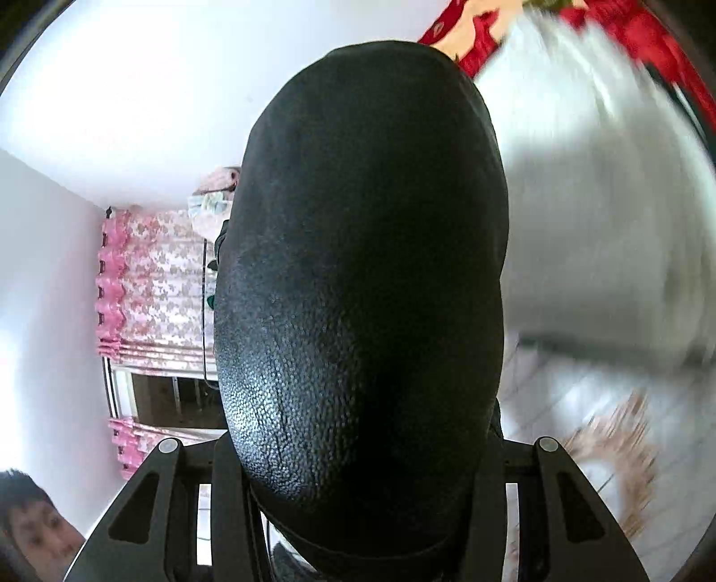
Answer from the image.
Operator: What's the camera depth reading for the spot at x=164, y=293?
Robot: ~1.87 m
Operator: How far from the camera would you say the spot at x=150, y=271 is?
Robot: ~1.83 m
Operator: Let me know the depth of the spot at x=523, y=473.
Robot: ~0.06 m
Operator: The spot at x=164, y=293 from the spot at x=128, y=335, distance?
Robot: ~0.55 m
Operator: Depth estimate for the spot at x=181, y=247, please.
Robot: ~1.91 m
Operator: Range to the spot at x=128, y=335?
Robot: ~1.76 m
